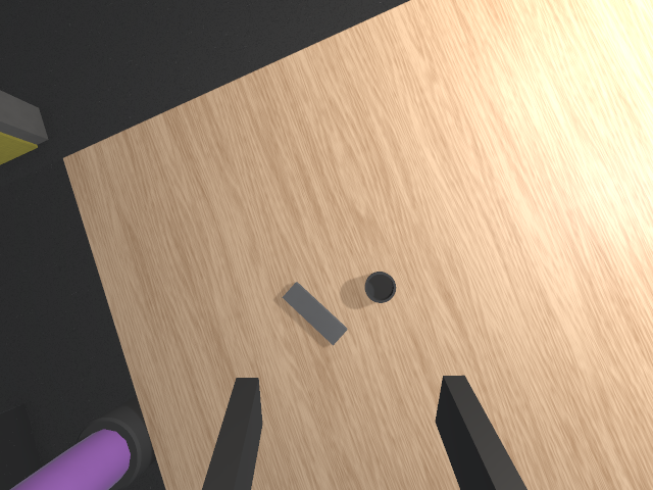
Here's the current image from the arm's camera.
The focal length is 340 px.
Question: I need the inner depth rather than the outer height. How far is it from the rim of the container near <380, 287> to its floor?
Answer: Around 1.7cm.

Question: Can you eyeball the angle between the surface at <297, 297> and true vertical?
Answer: Around 90°.

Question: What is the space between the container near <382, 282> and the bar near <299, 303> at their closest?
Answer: Around 4.6cm.

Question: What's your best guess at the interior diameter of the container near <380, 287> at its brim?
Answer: Around 2.9cm.

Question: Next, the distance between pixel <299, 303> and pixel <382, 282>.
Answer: Around 10.1cm.

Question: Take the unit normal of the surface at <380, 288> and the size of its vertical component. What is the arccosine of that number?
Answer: Around 0°.

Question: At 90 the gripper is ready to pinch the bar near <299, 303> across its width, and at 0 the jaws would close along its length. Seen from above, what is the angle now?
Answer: Around 42°.

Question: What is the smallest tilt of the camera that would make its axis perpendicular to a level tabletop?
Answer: Around 8°.

